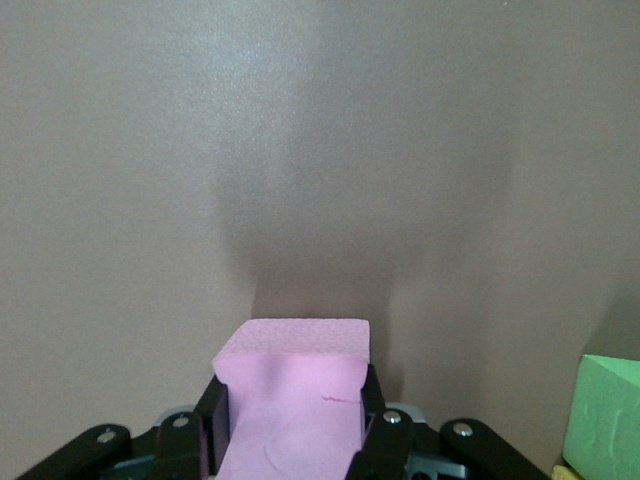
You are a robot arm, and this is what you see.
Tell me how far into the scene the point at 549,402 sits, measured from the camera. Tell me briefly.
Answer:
From where the picture was taken, the point at 549,402 is about 21.0 centimeters away.
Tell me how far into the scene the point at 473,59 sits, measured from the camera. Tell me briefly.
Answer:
From where the picture was taken, the point at 473,59 is about 19.2 centimeters away.
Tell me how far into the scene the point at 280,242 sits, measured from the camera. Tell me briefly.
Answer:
From where the picture was taken, the point at 280,242 is about 19.6 centimeters away.
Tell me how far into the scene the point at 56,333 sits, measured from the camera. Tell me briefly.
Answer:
From where the picture was taken, the point at 56,333 is about 19.3 centimeters away.
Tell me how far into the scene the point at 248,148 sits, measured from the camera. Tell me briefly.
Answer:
From where the picture was taken, the point at 248,148 is about 19.2 centimeters away.
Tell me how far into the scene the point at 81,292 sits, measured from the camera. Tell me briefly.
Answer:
From where the picture was taken, the point at 81,292 is about 19.2 centimeters away.
